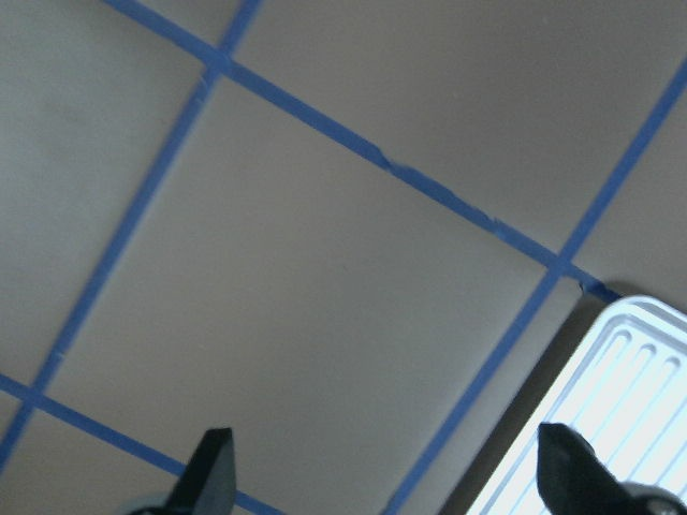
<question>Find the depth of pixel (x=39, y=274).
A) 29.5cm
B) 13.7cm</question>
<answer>A</answer>
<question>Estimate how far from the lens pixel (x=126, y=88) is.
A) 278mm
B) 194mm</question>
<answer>A</answer>
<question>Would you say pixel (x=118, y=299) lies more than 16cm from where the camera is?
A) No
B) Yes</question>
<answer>B</answer>
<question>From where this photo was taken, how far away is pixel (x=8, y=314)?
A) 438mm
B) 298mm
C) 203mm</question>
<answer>B</answer>
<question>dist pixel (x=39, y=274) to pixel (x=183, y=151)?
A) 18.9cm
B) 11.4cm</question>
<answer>B</answer>
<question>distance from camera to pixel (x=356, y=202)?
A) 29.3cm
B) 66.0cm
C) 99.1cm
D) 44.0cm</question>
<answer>A</answer>
